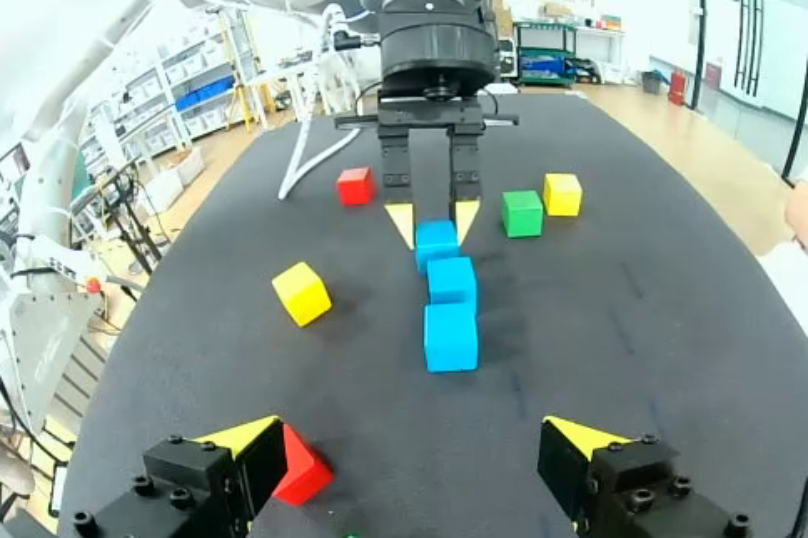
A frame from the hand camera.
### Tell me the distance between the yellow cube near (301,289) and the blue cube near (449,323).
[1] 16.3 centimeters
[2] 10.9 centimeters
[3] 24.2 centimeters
[2]

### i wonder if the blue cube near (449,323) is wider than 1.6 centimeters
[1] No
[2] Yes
[2]

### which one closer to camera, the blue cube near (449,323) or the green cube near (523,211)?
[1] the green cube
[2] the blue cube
[2]

